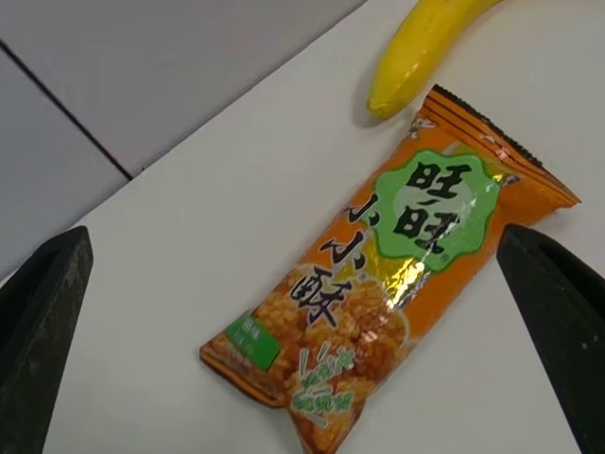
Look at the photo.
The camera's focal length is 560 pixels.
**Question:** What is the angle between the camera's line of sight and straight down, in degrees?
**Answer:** 27

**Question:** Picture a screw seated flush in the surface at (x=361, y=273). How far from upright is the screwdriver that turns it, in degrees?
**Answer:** 9

